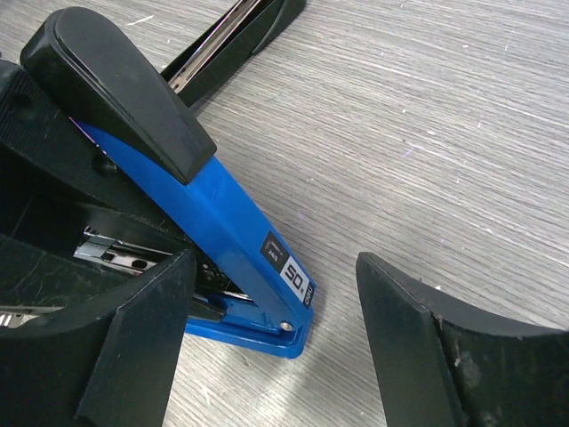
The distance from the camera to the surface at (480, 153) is twenty centimetres.
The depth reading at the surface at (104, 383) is seven centimetres.
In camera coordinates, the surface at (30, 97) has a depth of ten centimetres.
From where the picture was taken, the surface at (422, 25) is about twenty-three centimetres away.
